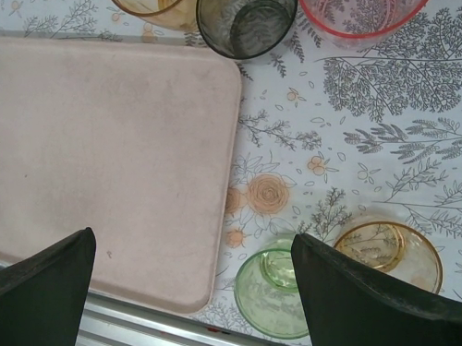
[request] Seen from the camera, does reaching the short orange tumbler at [389, 255] from its left put the hand between the green tumbler at [273, 282] and the short orange tumbler at [389, 255]?
[reply] yes
[request] Which direction, right or left from the camera's perspective, does the short orange tumbler at [389, 255] travel if someone pushes it directly toward the green tumbler at [273, 282]?
[reply] left
